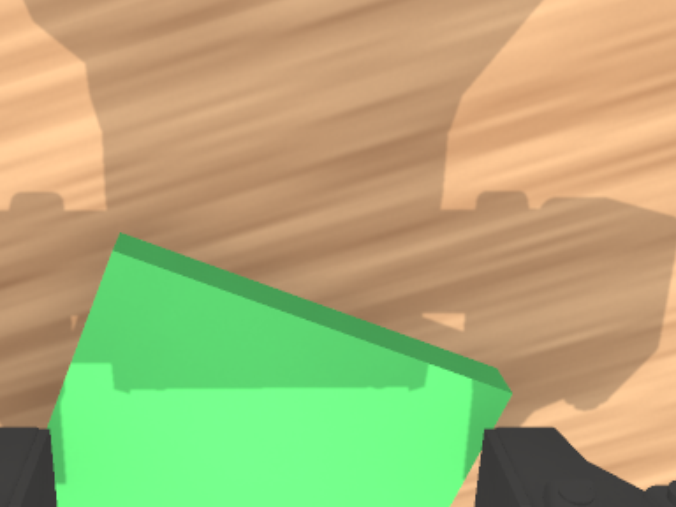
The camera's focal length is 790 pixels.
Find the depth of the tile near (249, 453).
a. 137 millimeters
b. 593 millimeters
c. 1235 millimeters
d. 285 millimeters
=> a.
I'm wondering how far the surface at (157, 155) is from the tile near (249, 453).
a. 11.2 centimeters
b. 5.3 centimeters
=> b.
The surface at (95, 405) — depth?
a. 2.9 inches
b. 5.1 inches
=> b.
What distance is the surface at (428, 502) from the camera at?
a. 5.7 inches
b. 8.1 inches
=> a.
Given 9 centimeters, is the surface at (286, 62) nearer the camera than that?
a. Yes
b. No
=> b.
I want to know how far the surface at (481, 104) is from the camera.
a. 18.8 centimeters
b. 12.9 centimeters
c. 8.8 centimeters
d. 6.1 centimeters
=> b.
